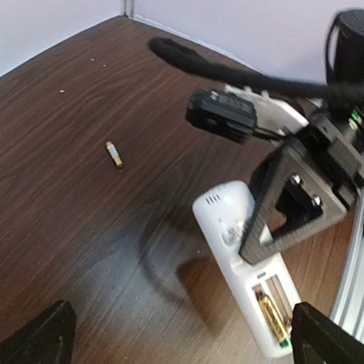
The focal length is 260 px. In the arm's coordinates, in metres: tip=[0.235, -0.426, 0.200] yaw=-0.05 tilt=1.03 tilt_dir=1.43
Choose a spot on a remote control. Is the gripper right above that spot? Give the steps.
Remote control: pixel (230, 223)
Spot straight below the gripper: (157, 334)
Offset right in the image ~ 0.040 m
Offset up in the image ~ 0.068 m
Image right, in the arm's axes = (cos(yaw), sin(yaw)) = (cos(-0.05), sin(-0.05)) = (0.999, -0.050)
Image up, in the arm's axes = (-sin(yaw), cos(yaw)) = (0.050, 0.999)
Move = offset right * image right + offset up * image up = 0.040 * (0.999, -0.050) + 0.068 * (0.050, 0.999) = (0.043, 0.066) m
Target = tip + move = (0.235, -0.426) + (0.043, 0.066) = (0.278, -0.360) m
Distance to move = sqrt(0.043**2 + 0.066**2) = 0.079 m
Lined up (within 0.02 m)? 0.079 >= 0.02, so no
